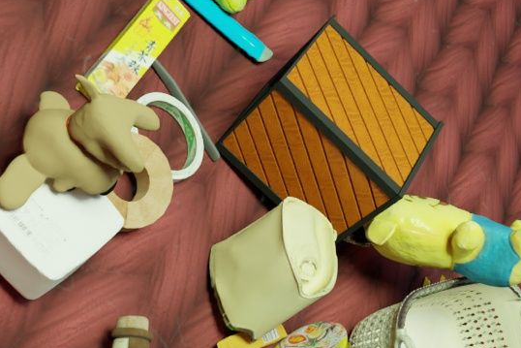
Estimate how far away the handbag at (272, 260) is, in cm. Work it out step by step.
Edges: (218, 306), (335, 230)
True size ≈ 14.3 cm
Size in pixels = √((335 - 218)² + (306 - 230)²) = 140 px
Focal length ≈ 890 px
Depth = focal length × true size / size in pixels = 890 × 14.3 / 140 = 90.9 cm
